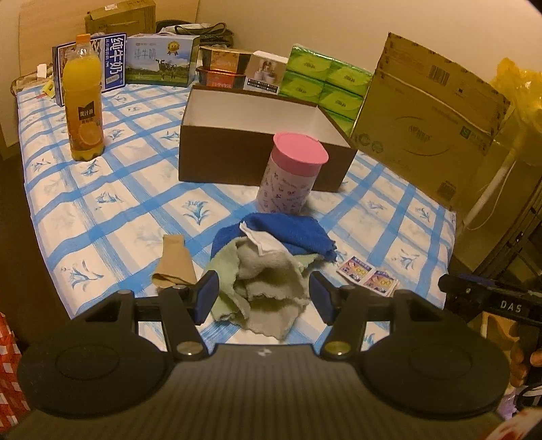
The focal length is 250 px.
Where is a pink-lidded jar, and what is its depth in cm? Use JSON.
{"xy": [298, 158], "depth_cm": 35.7}
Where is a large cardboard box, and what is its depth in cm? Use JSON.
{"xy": [430, 119], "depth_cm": 55.2}
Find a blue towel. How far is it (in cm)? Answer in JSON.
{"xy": [301, 234], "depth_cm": 36.8}
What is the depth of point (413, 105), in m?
0.566
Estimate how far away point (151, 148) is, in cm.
51.5
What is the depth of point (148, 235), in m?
0.357
